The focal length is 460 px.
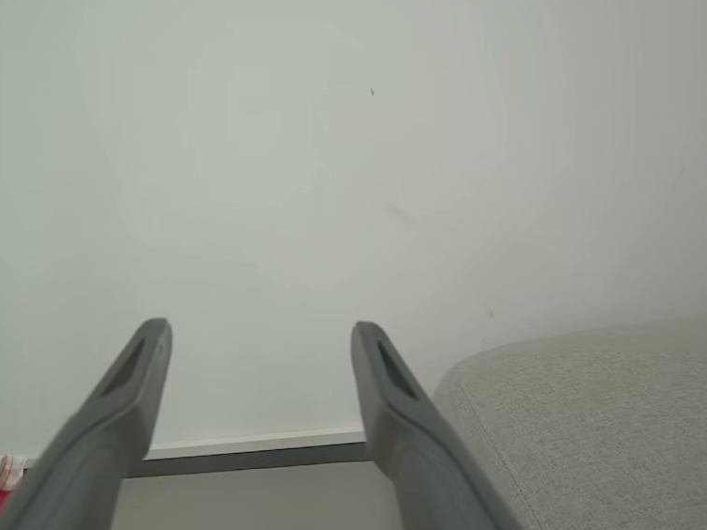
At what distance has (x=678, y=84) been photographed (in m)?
0.659

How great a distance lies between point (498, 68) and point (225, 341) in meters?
0.534

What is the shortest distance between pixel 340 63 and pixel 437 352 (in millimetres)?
443

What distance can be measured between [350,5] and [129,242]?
0.434 metres

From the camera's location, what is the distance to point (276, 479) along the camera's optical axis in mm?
762

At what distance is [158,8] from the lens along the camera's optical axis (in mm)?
565

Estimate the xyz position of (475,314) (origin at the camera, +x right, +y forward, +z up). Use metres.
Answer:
(0.180, 0.735, -0.076)

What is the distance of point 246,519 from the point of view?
26.82 inches

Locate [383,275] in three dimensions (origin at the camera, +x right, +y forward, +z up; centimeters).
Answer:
(4.1, 70.1, -1.6)

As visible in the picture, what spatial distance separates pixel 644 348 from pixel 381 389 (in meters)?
0.413

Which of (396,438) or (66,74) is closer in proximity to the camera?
(396,438)

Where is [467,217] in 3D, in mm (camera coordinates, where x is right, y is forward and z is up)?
(155, 687, 65)

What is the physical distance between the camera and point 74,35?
0.560 meters

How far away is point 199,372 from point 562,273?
0.574 metres

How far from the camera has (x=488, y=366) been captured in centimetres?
45.8

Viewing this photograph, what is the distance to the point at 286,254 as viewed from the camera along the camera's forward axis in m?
0.677

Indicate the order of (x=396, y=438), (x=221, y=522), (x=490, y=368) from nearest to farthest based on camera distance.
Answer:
(x=396, y=438), (x=490, y=368), (x=221, y=522)

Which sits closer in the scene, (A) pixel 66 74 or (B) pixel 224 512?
(A) pixel 66 74

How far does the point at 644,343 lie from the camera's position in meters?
0.434

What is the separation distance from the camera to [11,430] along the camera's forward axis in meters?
0.724

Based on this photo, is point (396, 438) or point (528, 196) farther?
point (528, 196)

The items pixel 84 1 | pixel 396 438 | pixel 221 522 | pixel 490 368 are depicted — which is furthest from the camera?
pixel 221 522

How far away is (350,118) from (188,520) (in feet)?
2.166
